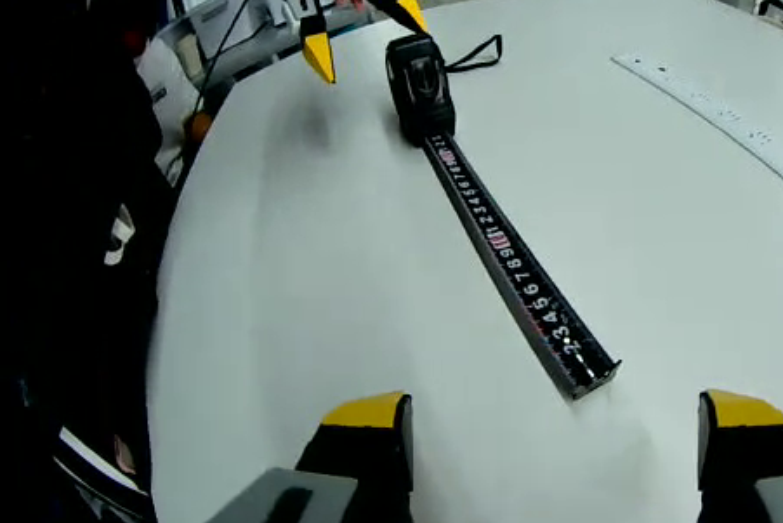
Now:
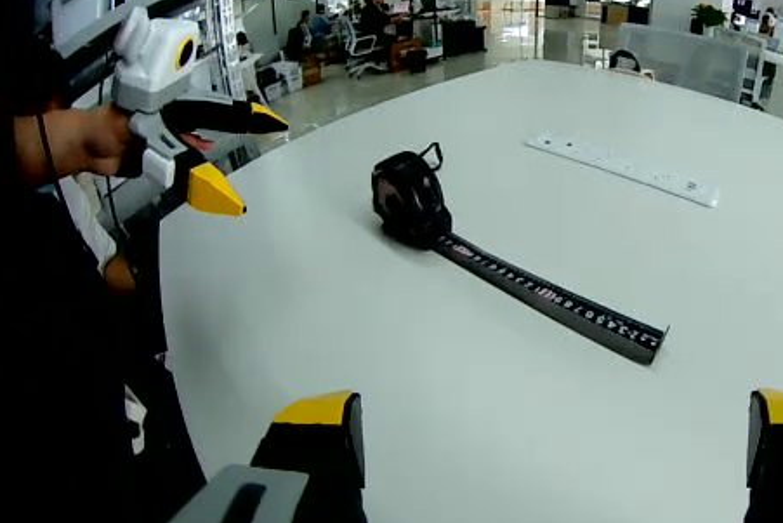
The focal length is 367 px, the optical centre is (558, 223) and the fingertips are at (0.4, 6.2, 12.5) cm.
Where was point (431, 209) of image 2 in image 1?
[426, 99]
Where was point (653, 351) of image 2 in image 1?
[586, 387]
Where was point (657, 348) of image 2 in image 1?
[595, 383]
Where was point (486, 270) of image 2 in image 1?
[456, 185]
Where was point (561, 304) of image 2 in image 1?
[506, 263]
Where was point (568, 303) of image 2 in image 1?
[516, 262]
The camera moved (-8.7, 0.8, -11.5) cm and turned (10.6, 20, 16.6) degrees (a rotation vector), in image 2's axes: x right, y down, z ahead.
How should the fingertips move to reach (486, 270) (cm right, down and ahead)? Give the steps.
In image 1: (456, 185)
Lens distortion: small
With the camera's turn undone = (456, 185) rotated by (-10.6, -20, -16.6) degrees = (299, 310)
Parallax in x = 299 − 486 = -187 px
Pixels from centre = 299 − 558 = -259 px
Depth = (focal length × move right − pixels from centre × move ahead) / parallax = (367 × (-8.7) − (-259) × (-11.5)) / (-187) = (-3192.9 − 2978.5) / (-187) = -6171.4 / (-187) = 33.0 cm
Right of the camera = (x − centre x) × depth / focal length = (486 − 558) × 33.0 / 367 = -6.5 cm
Down from the camera = (y − centre y) × depth / focal length = (270 − 223) × 33.0 / 367 = 4.2 cm
From the fingertips = (right, down, depth) − fingertips = (-6.5, 4.2, 33.0) − (0.4, 6.2, 12.5) = (-6.9, -2.0, 20.5) cm
If I closed now, would that point be between the fingertips? no
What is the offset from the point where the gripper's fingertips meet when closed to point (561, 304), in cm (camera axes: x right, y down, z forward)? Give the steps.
In image 1: (506, 263)
Lens distortion: small
With the camera's turn undone = (506, 263) rotated by (-10.6, -20, -16.6) degrees = (386, 379)
Parallax in x = 386 − 561 = -175 px
Pixels from centre = 386 − 558 = -172 px
Depth = (focal length × move right − pixels from centre × move ahead) / parallax = (367 × (-8.7) − (-172) × (-11.5)) / (-175) = (-3192.9 − 1978) / (-175) = -5170.9 / (-175) = 29.5 cm
Right of the camera ≈ 0.3 cm
Down from the camera ≈ 6.7 cm
From the fingertips = (right, down, depth) − fingertips = (0.3, 6.7, 29.5) − (0.4, 6.2, 12.5) = (-0.1, 0.5, 17.0) cm
If I closed now, would that point be between the fingertips? no
